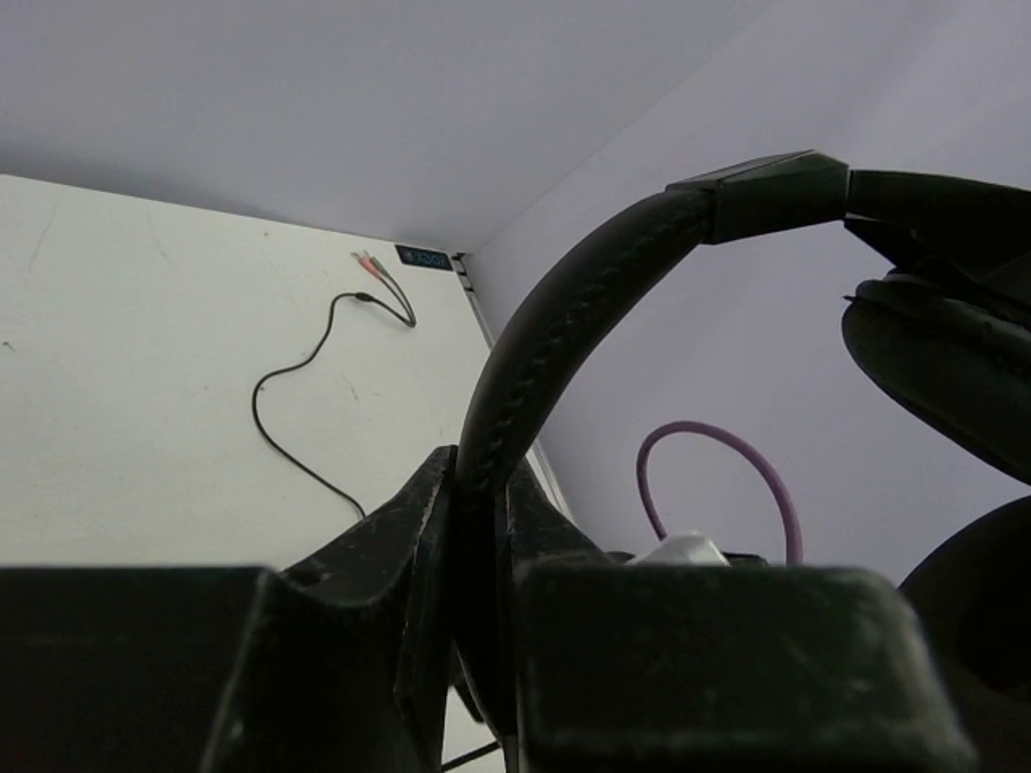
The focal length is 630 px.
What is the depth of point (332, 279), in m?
0.776
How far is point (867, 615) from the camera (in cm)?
3.3
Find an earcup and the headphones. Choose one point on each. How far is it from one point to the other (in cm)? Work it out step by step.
Earcup: pixel (951, 361), depth ≈ 11.6 cm
Headphones: pixel (939, 330), depth ≈ 11.8 cm
Offset in the image plane ≈ 0.6 cm
Depth offset = 11.8 − 11.6 = 0.2 cm
Straight-line distance = √(offset in the image plane² + depth offset²) = √(0.6² + 0.2²) = 0.6 cm
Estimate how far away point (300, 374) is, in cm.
67.5
